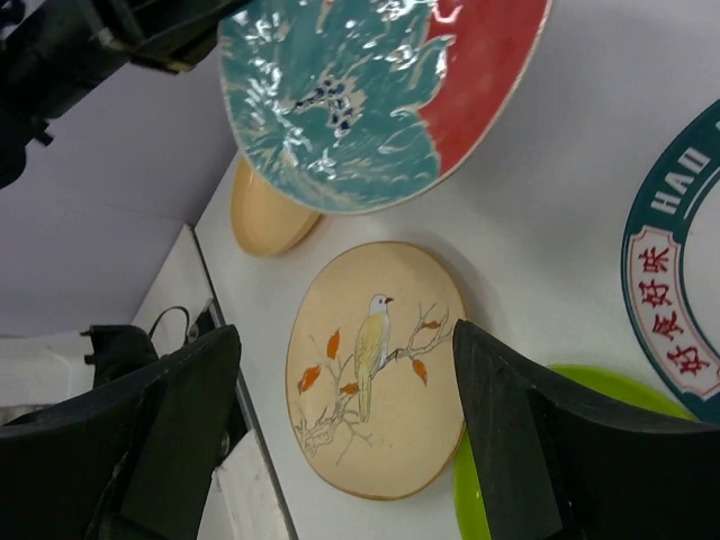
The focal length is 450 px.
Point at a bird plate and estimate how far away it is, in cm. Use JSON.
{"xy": [376, 410], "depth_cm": 35.4}
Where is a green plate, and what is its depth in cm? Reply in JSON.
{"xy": [603, 381], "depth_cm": 23.7}
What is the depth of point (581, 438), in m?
0.065
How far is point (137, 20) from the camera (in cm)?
28.0
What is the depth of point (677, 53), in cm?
25.6
